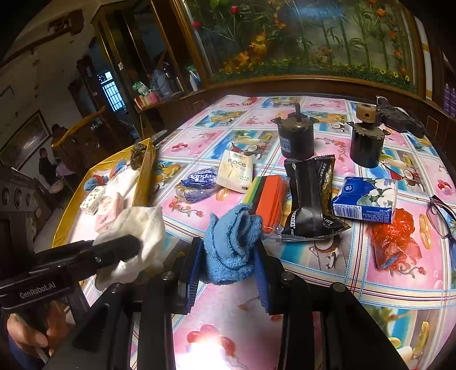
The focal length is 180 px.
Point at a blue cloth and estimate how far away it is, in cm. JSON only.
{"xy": [231, 242], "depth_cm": 10.5}
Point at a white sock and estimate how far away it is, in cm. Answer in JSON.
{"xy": [140, 228], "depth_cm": 13.8}
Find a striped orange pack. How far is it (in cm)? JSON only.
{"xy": [268, 202], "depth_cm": 19.2}
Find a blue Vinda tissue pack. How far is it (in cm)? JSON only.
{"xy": [198, 182], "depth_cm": 25.3}
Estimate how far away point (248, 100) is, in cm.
59.1
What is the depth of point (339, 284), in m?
0.07
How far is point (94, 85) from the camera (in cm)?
229.9
